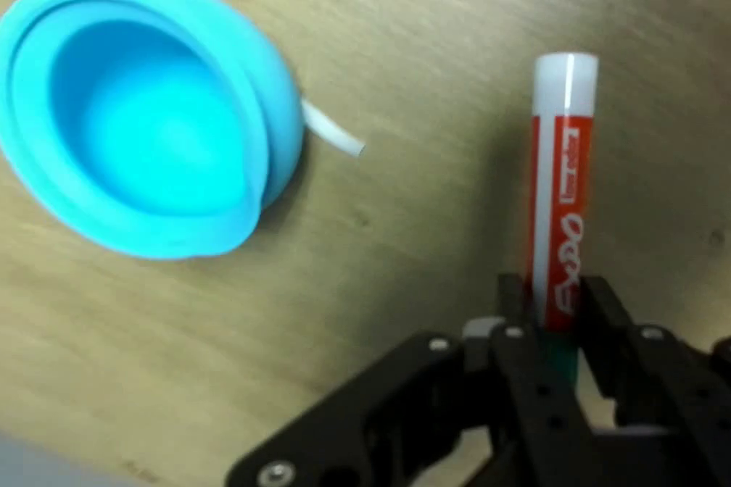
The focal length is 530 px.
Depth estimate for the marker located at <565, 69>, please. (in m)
0.15

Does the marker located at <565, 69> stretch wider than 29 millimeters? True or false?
False.

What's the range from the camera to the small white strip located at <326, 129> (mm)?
265

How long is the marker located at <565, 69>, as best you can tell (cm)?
8

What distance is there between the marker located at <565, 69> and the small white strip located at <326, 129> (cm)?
15

